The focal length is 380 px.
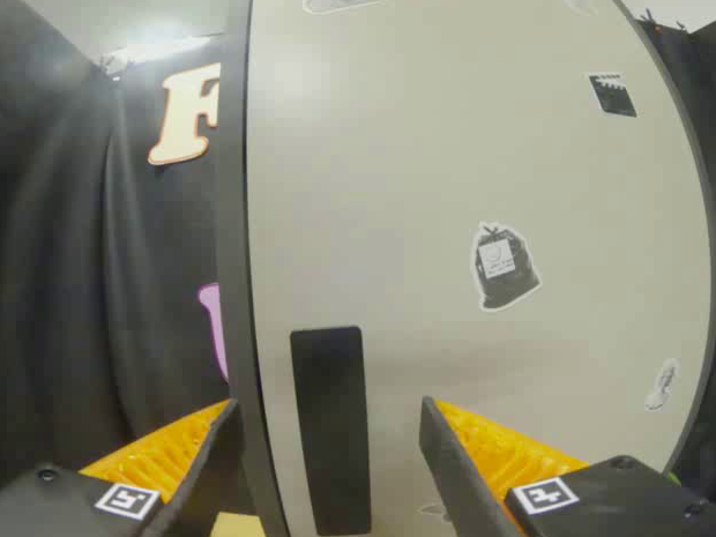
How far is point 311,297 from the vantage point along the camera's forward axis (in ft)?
0.545

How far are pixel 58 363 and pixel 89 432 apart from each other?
182mm

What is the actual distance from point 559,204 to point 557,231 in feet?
0.051

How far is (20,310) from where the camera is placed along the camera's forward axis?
0.473m

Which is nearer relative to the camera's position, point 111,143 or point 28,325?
point 28,325

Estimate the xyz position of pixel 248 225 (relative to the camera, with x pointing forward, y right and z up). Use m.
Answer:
(0.167, -0.050, 0.022)

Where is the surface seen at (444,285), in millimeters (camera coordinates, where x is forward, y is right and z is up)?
(163, 38, -9)

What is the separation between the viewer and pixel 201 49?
840mm

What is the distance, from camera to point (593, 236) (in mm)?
166

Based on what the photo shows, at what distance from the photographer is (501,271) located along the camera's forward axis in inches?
6.41

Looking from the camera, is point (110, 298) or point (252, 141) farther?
point (110, 298)

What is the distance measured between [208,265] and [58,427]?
1.710 feet

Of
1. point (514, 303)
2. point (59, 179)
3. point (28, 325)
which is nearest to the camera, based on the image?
point (514, 303)

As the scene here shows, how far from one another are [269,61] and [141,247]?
2.368 feet

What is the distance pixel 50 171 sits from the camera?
0.570m

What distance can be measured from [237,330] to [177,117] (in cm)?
87.4

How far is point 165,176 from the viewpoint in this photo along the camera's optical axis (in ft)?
2.550

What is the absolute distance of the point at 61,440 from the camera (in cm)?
48.5

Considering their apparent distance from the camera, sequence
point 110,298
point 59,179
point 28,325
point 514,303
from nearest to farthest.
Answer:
point 514,303 → point 28,325 → point 59,179 → point 110,298

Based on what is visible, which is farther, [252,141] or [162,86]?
[162,86]

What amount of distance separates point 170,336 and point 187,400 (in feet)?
0.543

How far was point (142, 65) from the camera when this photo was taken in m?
0.829

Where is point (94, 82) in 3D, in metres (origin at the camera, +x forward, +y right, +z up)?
(0.700, -0.693, 0.558)
